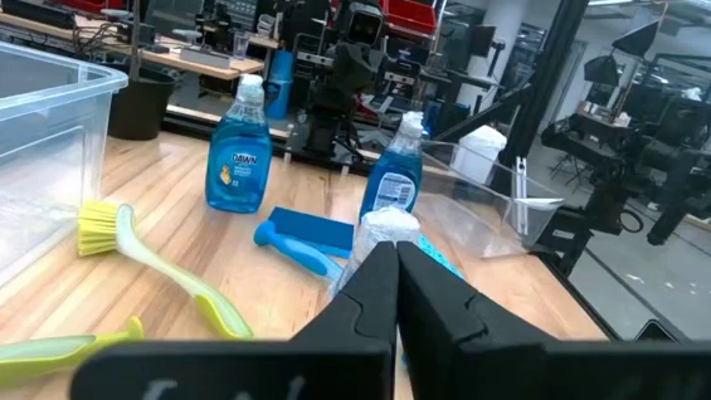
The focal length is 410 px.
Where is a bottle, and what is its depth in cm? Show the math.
Pixel: (238, 164)
Edges: (231, 211), (252, 74)
Apparent span = sqrt((252 - 231)^2 + (211 - 74)^2) = 139 px
Physical span: about 16.7 cm
Distance = focal length * physical span / apparent span = 410 * 16.7 / 139 = 49.3 cm
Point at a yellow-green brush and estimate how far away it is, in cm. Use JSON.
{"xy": [107, 234], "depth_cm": 36.1}
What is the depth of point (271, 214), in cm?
49.8
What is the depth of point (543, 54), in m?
0.711
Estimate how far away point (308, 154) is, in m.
0.740
